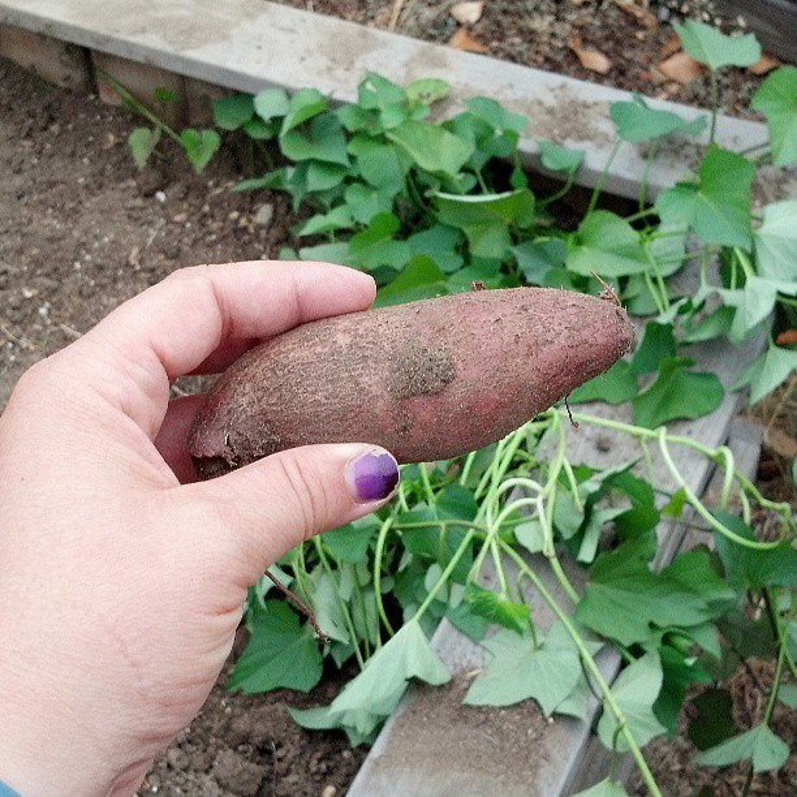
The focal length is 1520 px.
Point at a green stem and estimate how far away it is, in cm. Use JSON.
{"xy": [702, 507], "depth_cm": 112.0}
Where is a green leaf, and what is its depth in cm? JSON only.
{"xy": [638, 597], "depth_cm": 110.5}
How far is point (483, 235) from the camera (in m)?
1.34
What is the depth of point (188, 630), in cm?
85.1
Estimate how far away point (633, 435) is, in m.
1.22
